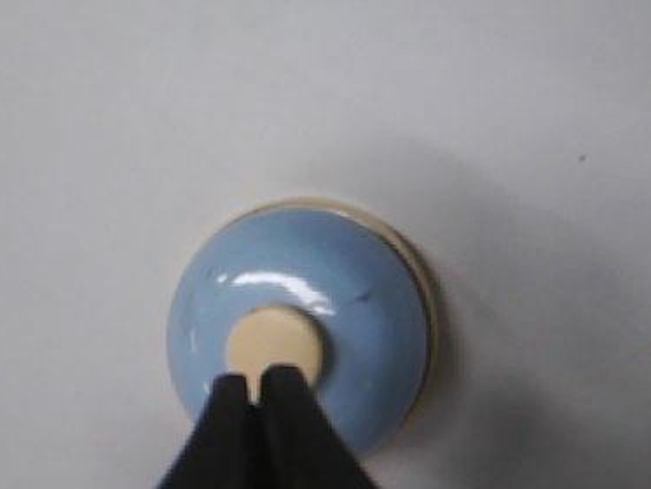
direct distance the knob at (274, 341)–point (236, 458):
3 in
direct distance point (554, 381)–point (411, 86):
3 in
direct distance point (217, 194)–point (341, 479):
6 in
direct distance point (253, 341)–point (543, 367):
3 in
